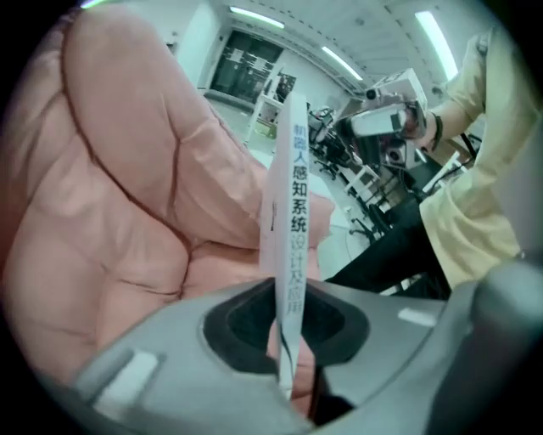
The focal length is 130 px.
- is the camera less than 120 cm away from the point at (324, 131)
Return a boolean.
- false
